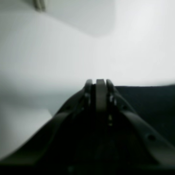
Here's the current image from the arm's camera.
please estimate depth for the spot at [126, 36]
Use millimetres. About 319 mm
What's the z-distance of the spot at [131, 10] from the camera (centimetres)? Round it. About 35 cm
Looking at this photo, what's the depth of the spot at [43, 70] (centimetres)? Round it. About 29 cm
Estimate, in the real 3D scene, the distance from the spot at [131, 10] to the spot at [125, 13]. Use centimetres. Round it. About 2 cm
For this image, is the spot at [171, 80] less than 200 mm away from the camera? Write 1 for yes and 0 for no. 0
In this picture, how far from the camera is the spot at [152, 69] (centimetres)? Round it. About 28 cm
